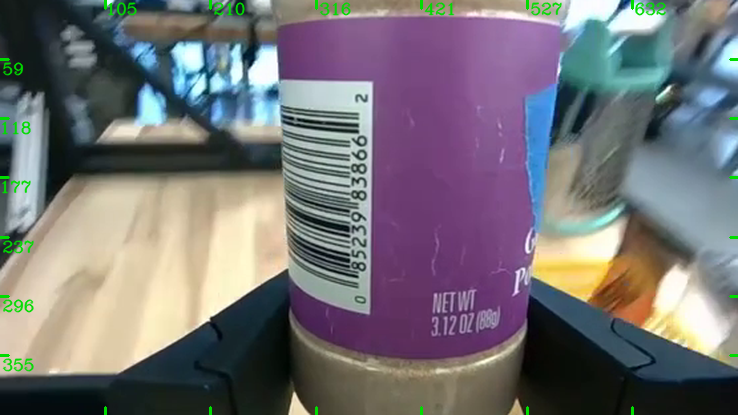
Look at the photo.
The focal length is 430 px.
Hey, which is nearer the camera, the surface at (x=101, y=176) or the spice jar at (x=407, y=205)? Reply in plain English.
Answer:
From the camera's viewpoint, the closer of the surface at (x=101, y=176) and the spice jar at (x=407, y=205) is the spice jar at (x=407, y=205).
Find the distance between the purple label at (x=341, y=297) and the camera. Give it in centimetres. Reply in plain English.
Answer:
In camera coordinates, the purple label at (x=341, y=297) has a depth of 6.8 cm.
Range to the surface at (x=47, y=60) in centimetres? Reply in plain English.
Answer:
The distance between the camera and the surface at (x=47, y=60) comes out to 47.5 cm.
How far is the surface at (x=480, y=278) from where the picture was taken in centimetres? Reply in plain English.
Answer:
The depth of the surface at (x=480, y=278) is 6.6 cm.
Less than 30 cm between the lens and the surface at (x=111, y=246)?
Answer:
No.
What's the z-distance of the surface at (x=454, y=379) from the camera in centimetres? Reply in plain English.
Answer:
Judging by eye, the surface at (x=454, y=379) is 6.9 cm from the camera.
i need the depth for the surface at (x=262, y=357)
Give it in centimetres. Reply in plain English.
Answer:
From the viewpoint of this photo, the surface at (x=262, y=357) is 7.3 cm away.
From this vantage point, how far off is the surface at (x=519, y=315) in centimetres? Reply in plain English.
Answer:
In camera coordinates, the surface at (x=519, y=315) has a depth of 7.6 cm.
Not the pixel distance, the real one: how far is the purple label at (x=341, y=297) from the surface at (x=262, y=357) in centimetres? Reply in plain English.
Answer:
Measured in 3D, the distance from the purple label at (x=341, y=297) to the surface at (x=262, y=357) is 1.9 cm.
